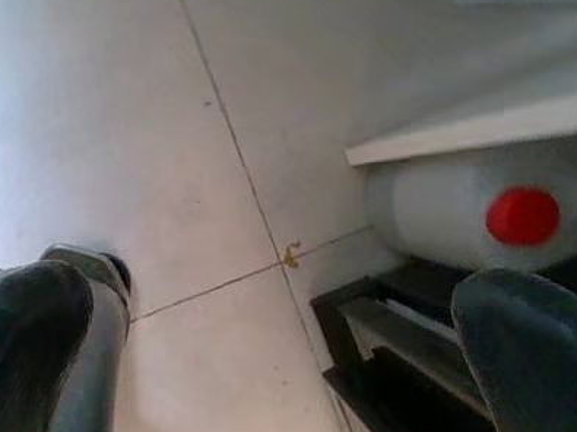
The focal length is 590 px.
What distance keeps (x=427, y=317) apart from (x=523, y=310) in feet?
1.484

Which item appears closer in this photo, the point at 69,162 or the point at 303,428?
the point at 69,162

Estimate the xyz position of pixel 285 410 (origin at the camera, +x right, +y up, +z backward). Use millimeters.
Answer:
(-4, -217, -654)

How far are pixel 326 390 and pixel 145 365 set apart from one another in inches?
7.98

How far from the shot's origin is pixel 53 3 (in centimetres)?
55.4

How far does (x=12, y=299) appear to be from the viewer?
75 millimetres

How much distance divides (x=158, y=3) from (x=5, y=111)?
0.185 meters

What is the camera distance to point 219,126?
60.8 cm

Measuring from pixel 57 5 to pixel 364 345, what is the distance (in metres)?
0.450

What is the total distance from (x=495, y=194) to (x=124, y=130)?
35.1cm

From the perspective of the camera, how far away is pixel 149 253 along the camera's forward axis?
0.604 meters

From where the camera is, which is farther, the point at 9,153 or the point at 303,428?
the point at 303,428

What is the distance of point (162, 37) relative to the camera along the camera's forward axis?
58.4cm

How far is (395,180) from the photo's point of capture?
22.99 inches

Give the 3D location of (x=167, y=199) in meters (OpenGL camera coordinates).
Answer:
(-0.126, 0.017, -0.603)

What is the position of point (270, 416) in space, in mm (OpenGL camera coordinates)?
(-20, -223, -651)

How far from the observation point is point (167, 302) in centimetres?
61.5

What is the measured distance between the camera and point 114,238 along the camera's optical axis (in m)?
0.593

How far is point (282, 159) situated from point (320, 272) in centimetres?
12.9

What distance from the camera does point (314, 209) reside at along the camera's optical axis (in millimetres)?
640
